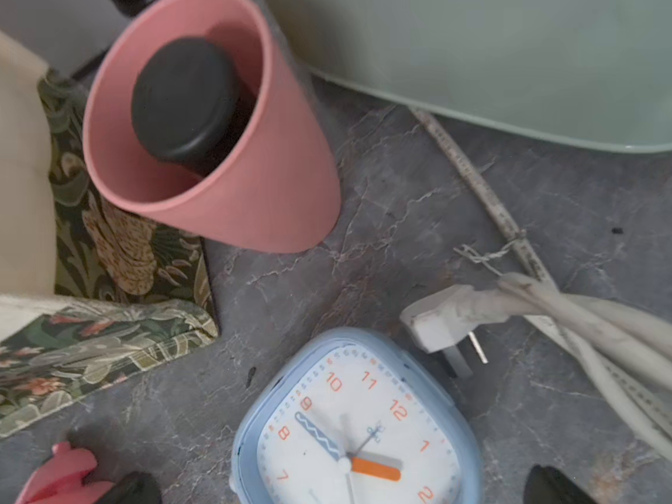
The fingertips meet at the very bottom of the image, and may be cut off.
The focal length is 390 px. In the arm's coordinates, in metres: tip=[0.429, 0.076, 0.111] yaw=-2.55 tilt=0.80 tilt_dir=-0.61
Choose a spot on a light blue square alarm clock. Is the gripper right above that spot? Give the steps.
Light blue square alarm clock: at (357, 475)
Spot straight below the gripper: (406, 446)
Offset right in the picture: about -0.021 m
Offset up in the picture: about -0.011 m
Picture right, in the arm's axes = (cos(yaw), sin(yaw)) = (cos(-2.55), sin(-2.55)) = (-0.830, -0.558)
Picture up, in the arm's axes = (-sin(yaw), cos(yaw)) = (0.558, -0.830)
Move = offset right * picture right + offset up * picture up = -0.021 * (-0.830, -0.558) + (-0.011) * (0.558, -0.830) = (0.011, 0.021) m
Goal = tip + move = (0.429, 0.076) + (0.011, 0.021) = (0.440, 0.097) m
Distance to move = sqrt(0.011^2 + 0.021^2) = 0.024 m
Lined up (within 0.02 m)? 0.024 >= 0.02, so no
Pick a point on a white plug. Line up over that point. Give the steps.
White plug: at (436, 323)
Spot straight below the gripper: (406, 446)
Offset right in the picture: about 0.016 m
Offset up in the picture: about 0.046 m
Picture right, in the arm's axes = (cos(yaw), sin(yaw)) = (cos(-2.55), sin(-2.55)) = (-0.830, -0.558)
Picture up, in the arm's axes = (-sin(yaw), cos(yaw)) = (0.558, -0.830)
Move = offset right * picture right + offset up * picture up = 0.016 * (-0.830, -0.558) + 0.046 * (0.558, -0.830) = (0.012, -0.047) m
Goal = tip + move = (0.429, 0.076) + (0.012, -0.047) = (0.441, 0.029) m
Distance to move = sqrt(0.012^2 + (-0.047)^2) = 0.049 m
Lined up before the move (within 0.02 m)? 0.049 >= 0.02, so no
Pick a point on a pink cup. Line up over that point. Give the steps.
Pink cup: at (278, 189)
Spot straight below the gripper: (406, 446)
Offset right in the picture: about -0.033 m
Offset up in the picture: about 0.087 m
Picture right, in the arm's axes = (cos(yaw), sin(yaw)) = (cos(-2.55), sin(-2.55)) = (-0.830, -0.558)
Picture up, in the arm's axes = (-sin(yaw), cos(yaw)) = (0.558, -0.830)
Move = offset right * picture right + offset up * picture up = -0.033 * (-0.830, -0.558) + 0.087 * (0.558, -0.830) = (0.076, -0.054) m
Goal = tip + move = (0.429, 0.076) + (0.076, -0.054) = (0.505, 0.022) m
Distance to move = sqrt(0.076^2 + (-0.054)^2) = 0.093 m
Lined up before the move (within 0.02 m)? 0.093 >= 0.02, so no
